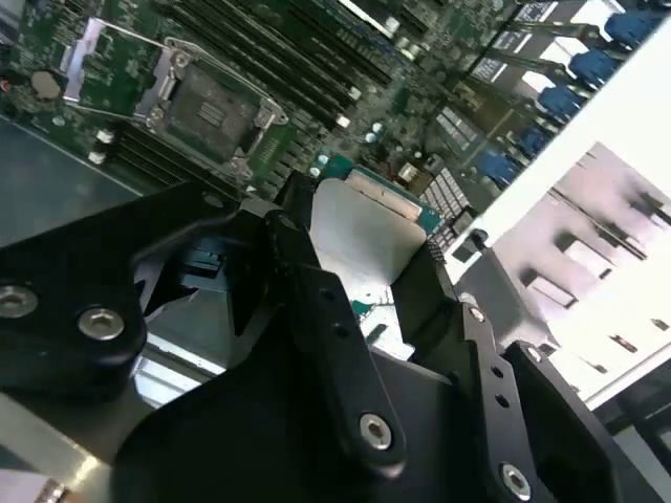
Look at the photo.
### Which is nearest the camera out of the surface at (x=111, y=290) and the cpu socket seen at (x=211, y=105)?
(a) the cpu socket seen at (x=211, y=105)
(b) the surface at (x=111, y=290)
(b)

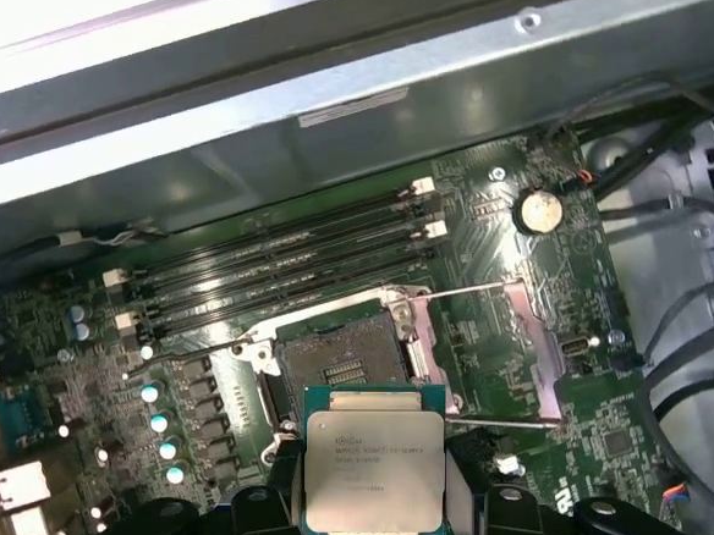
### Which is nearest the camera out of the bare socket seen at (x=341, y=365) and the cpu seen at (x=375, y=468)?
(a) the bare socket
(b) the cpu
(b)

